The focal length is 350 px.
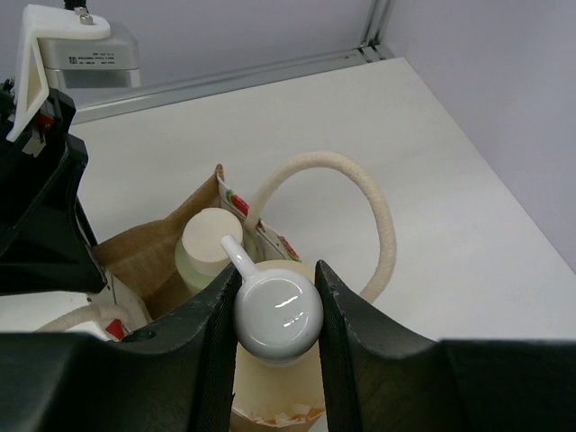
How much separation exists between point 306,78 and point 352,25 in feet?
0.591

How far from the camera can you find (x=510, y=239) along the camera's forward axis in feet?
1.587

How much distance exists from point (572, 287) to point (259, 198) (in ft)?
1.483

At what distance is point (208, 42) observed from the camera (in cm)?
59.5

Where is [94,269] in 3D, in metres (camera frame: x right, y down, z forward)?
(-0.131, 0.034, 0.238)

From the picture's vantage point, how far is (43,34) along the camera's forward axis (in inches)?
6.01

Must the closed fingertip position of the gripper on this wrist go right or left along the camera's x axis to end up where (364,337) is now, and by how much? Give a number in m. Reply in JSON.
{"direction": "right", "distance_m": 0.020}

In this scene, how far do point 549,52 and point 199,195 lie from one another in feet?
1.452

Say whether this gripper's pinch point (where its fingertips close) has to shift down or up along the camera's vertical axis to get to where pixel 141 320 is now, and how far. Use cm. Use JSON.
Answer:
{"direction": "down", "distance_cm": 6.7}

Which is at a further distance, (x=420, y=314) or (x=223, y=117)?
(x=223, y=117)

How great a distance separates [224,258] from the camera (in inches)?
10.61

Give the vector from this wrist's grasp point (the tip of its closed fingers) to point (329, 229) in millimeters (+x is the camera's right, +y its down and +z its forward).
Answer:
(59, -7, 317)

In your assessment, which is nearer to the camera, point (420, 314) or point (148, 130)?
point (420, 314)

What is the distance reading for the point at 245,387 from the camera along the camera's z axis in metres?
0.155

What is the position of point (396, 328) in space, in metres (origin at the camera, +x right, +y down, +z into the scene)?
(0.025, 0.025, 0.081)

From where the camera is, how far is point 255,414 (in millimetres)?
154

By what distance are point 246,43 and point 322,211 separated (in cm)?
35.6

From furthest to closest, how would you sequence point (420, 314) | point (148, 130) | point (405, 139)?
point (405, 139), point (148, 130), point (420, 314)

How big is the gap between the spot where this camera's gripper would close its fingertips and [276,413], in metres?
0.065

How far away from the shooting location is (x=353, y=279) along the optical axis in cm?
43.5

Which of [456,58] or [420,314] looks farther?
[456,58]

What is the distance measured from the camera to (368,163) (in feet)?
1.718

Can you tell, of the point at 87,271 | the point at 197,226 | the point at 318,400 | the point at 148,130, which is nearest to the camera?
the point at 318,400

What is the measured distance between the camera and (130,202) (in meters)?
0.455

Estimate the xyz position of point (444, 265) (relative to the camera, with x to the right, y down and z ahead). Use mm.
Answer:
(203, 60, 456)

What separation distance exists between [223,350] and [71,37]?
156 mm

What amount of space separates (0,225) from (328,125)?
1.490 ft
